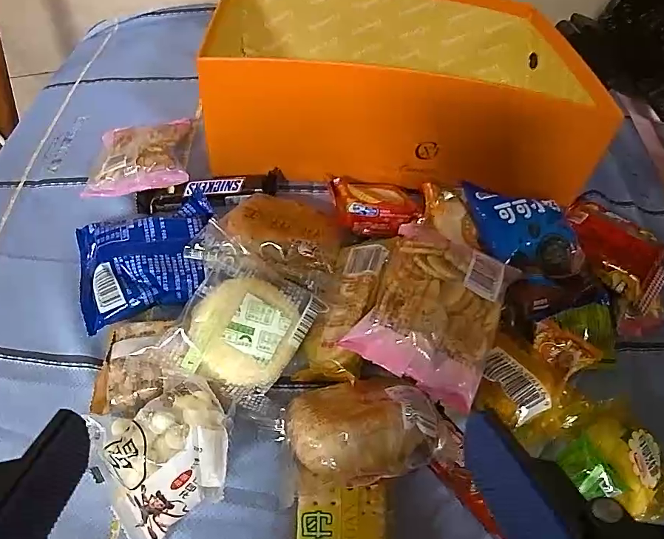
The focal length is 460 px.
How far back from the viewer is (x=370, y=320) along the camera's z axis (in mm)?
246

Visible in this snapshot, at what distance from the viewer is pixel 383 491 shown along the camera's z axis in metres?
0.236

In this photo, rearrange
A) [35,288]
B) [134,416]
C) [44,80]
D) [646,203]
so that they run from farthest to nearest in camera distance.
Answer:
[44,80] > [646,203] > [35,288] > [134,416]

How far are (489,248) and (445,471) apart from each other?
0.146 meters

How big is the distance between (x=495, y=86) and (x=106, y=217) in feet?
1.026

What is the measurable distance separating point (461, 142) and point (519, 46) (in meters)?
0.231

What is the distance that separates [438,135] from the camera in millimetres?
327

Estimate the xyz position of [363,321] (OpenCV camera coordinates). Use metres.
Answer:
(0.017, 0.028, 0.249)

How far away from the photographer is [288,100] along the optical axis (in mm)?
302

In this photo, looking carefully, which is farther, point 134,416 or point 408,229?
point 408,229

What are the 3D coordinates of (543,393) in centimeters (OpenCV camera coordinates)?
(12.1, 6.7, 22.9)

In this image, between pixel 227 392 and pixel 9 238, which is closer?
pixel 227 392

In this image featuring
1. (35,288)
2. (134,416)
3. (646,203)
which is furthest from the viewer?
(646,203)

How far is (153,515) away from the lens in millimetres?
194

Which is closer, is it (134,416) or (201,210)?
(134,416)

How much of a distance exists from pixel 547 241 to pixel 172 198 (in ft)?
0.912

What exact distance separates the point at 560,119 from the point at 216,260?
27.5 cm

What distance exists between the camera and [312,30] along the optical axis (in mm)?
452

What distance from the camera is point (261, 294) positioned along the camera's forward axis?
239mm

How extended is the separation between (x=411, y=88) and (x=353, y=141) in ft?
0.207

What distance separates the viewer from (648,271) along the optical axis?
0.304m

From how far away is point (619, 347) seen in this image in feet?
1.033

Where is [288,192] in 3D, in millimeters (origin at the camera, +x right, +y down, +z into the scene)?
(-34, -62, 362)
